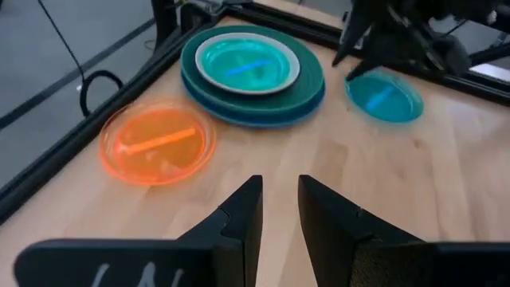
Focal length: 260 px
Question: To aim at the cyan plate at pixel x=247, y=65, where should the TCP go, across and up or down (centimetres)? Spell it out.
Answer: three centimetres left; three centimetres up

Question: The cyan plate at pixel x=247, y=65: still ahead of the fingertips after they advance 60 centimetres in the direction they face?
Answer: no

